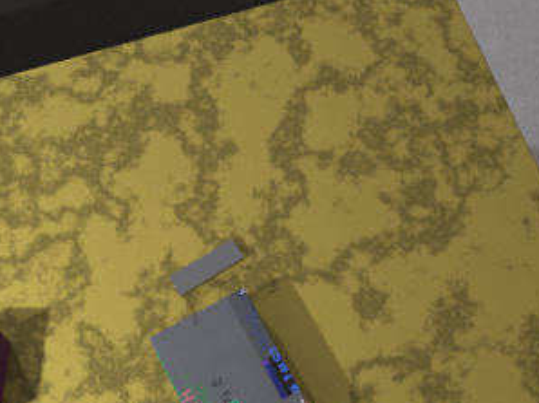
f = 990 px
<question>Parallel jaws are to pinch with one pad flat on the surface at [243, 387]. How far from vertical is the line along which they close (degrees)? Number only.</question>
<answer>0</answer>
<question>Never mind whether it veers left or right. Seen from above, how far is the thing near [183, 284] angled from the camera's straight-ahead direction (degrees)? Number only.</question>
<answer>62</answer>
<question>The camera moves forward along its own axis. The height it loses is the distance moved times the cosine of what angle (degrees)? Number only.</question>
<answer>23</answer>
